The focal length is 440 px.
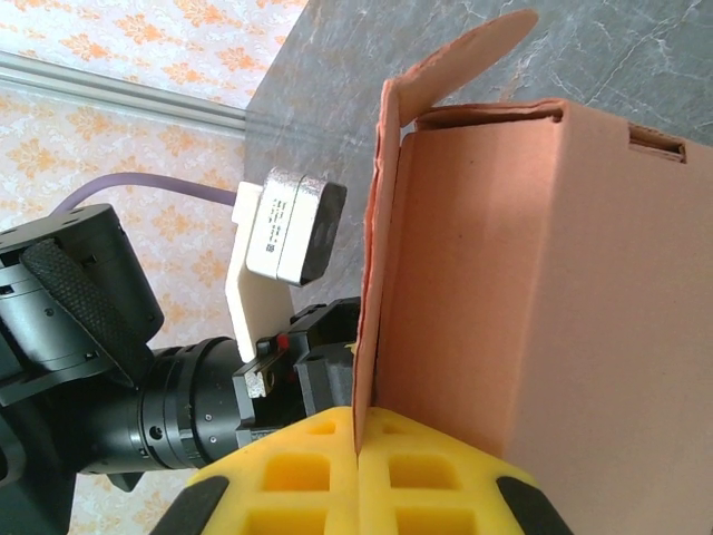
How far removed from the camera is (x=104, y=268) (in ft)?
0.562

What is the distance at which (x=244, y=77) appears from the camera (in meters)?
0.653

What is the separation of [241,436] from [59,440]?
0.330ft

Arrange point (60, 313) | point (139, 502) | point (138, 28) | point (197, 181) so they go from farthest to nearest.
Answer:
point (197, 181) > point (139, 502) > point (138, 28) > point (60, 313)

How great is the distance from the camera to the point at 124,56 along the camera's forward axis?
60.1 cm

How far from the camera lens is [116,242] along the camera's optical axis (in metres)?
0.177

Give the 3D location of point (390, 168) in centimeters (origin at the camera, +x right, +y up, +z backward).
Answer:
(0.5, 1.6, -7.6)

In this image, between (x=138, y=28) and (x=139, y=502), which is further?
(x=139, y=502)

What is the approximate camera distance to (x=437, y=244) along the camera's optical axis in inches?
3.45

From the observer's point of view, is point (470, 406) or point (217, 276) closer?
point (470, 406)

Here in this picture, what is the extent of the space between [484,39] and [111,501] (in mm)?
713

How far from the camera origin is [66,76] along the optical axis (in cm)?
62.1

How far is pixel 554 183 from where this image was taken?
0.241 feet

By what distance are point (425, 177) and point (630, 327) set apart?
0.051 meters

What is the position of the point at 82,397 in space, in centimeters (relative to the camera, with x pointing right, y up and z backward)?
(-12.3, -5.9, -19.1)

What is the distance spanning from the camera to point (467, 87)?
24.2cm

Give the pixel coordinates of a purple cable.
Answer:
[135, 181]

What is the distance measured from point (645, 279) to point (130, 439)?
0.648 feet
